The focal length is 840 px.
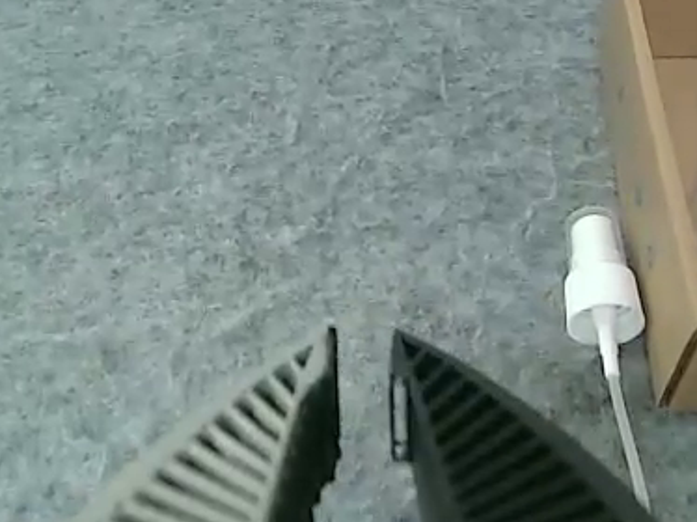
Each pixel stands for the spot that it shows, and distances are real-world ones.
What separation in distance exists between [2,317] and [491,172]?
0.573 feet

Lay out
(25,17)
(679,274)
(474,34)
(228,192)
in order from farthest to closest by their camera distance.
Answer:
1. (25,17)
2. (474,34)
3. (228,192)
4. (679,274)

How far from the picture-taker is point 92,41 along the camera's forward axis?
0.375 m

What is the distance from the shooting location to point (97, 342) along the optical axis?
28.3 centimetres

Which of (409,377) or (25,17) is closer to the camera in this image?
(409,377)

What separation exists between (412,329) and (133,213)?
115 mm

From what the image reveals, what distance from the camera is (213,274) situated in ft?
0.965

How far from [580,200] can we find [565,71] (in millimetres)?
68

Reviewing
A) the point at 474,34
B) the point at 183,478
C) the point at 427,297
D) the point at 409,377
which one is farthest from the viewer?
the point at 474,34

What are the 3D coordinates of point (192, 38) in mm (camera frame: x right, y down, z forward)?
(-67, -97, 370)

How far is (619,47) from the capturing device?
11.36 inches

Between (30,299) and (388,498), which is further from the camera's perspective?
(30,299)

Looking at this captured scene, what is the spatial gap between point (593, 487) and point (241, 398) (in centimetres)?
4.8

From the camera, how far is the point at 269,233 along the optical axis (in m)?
0.301

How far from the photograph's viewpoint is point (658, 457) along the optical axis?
0.781 ft

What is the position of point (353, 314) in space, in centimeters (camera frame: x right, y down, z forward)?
(0.2, 1.7, 27.8)

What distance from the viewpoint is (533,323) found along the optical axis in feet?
0.877

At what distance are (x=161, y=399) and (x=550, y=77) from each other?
0.632 feet

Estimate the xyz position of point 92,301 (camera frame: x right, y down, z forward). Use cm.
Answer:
(-8.5, 1.3, 29.4)

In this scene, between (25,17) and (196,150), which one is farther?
(25,17)

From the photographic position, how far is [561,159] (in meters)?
0.306

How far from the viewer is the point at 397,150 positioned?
1.045 feet

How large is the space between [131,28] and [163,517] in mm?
321
